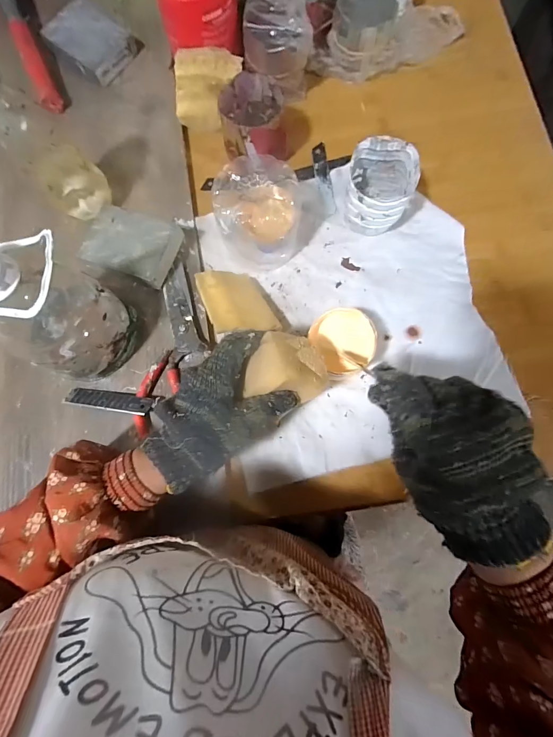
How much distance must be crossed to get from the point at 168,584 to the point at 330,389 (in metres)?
0.24

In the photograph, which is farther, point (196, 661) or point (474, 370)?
point (474, 370)

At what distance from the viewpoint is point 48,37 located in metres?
0.44

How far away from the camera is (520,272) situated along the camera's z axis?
394mm

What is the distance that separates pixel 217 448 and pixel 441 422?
0.508ft

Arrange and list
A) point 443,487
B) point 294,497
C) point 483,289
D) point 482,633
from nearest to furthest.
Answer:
point 443,487 → point 482,633 → point 294,497 → point 483,289

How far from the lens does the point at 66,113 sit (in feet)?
1.44

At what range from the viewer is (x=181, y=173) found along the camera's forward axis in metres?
0.42

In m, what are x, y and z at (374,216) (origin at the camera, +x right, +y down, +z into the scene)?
(0.103, -0.160, 0.374)

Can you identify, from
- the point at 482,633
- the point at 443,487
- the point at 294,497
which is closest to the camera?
the point at 443,487

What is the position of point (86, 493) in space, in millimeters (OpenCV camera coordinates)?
(-134, 89, 253)

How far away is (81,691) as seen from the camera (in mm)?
151

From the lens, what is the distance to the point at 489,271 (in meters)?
0.41

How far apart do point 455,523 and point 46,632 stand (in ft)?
0.75

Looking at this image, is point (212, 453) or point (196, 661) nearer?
point (196, 661)

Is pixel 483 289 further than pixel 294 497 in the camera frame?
Yes

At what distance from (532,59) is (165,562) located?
134.4cm

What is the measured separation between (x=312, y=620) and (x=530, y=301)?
0.38 m

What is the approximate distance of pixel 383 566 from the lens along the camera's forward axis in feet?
3.74

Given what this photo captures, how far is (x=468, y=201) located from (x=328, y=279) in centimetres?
19.6

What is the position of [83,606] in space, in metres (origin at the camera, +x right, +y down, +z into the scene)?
(-0.102, 0.125, 0.187)

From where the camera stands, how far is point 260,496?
0.36 metres

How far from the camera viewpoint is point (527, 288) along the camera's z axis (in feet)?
1.28
